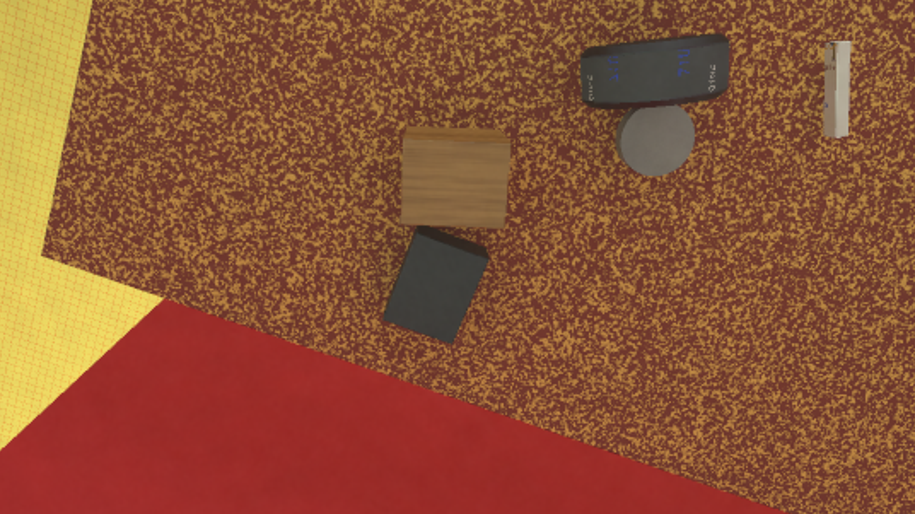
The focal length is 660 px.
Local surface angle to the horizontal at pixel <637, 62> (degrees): 28
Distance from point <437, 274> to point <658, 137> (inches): 6.9
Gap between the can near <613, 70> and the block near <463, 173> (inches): 2.0
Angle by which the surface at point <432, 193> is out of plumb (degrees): 90
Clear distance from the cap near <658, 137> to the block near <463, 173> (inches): 3.1
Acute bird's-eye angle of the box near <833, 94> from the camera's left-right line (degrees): 81
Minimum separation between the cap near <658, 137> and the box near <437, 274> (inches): 4.4
